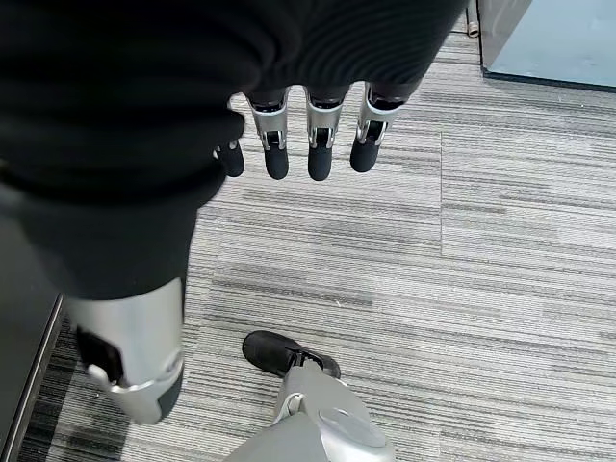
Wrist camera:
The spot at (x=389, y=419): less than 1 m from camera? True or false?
true

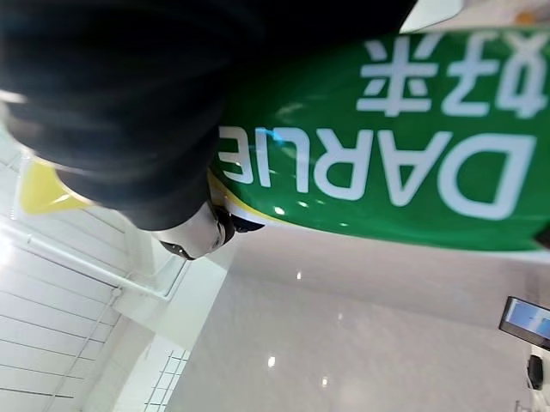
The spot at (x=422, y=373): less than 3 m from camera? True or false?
true

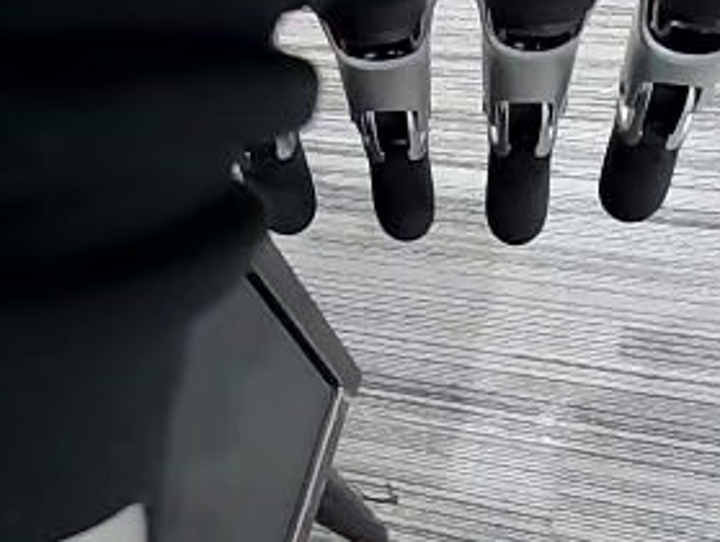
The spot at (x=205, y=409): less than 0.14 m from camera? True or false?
false

